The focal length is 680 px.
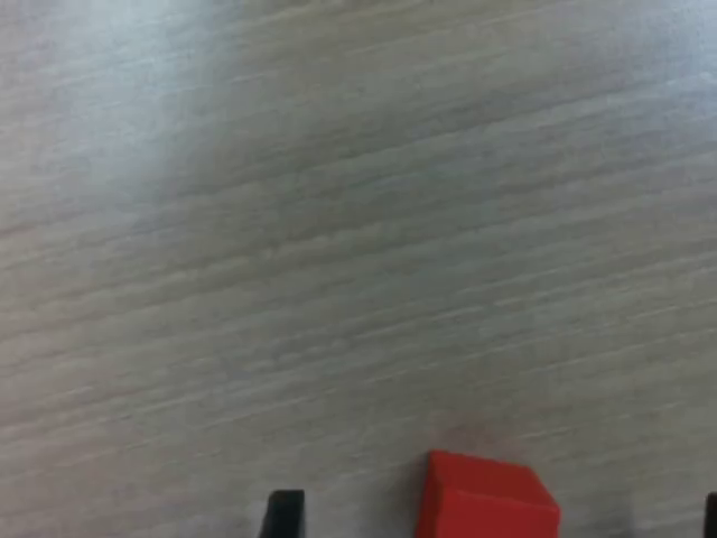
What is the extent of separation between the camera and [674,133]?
163 millimetres

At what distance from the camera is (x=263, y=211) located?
0.546ft

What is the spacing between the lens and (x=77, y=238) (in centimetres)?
16.8

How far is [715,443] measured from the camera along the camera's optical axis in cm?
16.8

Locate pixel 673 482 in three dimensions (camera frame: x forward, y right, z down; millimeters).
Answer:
(169, 77, 52)

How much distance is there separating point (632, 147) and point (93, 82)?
129mm

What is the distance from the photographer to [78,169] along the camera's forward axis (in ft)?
0.547

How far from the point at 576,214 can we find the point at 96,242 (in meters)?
0.116

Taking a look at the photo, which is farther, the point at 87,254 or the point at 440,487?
the point at 87,254

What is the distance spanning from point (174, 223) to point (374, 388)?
0.209 feet

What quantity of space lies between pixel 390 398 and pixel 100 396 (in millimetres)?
72

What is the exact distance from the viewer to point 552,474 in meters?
0.170

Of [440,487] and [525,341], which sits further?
[525,341]

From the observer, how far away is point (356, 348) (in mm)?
168

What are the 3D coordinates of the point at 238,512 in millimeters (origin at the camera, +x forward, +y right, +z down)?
(172, -30, 60)

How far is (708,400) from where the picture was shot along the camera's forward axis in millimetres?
167

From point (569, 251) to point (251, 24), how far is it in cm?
9.3

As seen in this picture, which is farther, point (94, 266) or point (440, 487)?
point (94, 266)

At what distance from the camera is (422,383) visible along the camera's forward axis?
16.9 centimetres

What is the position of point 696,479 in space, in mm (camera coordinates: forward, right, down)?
(169, 83, 51)

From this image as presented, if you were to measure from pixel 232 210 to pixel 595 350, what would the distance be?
0.310 feet
